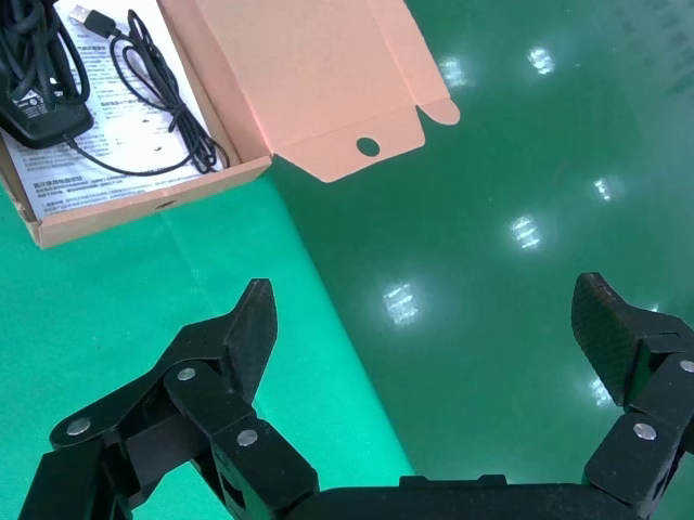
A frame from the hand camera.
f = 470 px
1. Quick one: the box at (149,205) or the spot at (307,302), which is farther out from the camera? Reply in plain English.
Ranking the spot at (307,302) and the box at (149,205) by depth, the farther comes out as the spot at (307,302).
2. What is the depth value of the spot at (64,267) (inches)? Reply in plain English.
From where the picture was taken, the spot at (64,267) is about 14.4 in away.
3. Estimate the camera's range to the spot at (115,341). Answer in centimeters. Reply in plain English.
Looking through the camera, the spot at (115,341) is about 36.9 cm away.
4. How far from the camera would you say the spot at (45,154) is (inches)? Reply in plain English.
The spot at (45,154) appears at a camera distance of 14.8 in.
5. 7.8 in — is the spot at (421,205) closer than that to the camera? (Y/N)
N
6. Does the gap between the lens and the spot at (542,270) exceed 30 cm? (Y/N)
Y
